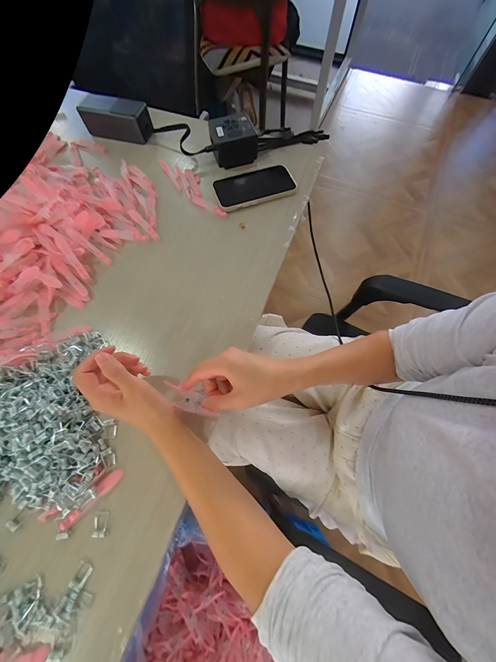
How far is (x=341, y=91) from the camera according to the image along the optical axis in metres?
1.621

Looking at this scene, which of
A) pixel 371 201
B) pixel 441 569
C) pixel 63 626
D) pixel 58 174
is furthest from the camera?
pixel 371 201

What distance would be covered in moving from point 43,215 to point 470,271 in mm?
1770

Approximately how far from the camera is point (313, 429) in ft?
1.418

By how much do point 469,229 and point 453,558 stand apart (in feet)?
5.467

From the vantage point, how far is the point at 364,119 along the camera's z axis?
166.9cm

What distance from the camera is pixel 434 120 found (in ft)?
5.862

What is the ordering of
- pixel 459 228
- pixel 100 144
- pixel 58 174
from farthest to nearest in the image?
1. pixel 459 228
2. pixel 100 144
3. pixel 58 174

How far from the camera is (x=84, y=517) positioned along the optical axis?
0.935ft

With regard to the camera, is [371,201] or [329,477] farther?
[371,201]

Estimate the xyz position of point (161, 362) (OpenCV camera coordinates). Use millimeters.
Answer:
(-123, 45, 348)

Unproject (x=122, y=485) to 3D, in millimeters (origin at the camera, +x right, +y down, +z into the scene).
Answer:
(-149, 184, 294)

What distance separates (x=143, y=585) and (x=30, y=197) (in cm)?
54.7

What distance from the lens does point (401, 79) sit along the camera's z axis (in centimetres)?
187.1

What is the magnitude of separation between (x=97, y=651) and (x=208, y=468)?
7.95 inches

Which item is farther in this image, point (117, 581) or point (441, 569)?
point (117, 581)

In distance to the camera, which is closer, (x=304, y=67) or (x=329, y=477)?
(x=329, y=477)

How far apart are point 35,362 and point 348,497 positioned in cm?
50.4

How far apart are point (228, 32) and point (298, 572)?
1.600m

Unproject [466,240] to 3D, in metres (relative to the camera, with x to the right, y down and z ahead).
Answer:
(1.154, -0.478, 1.305)

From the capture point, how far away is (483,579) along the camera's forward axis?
0.158 metres

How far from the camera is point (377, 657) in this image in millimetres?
162

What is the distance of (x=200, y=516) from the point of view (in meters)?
0.251
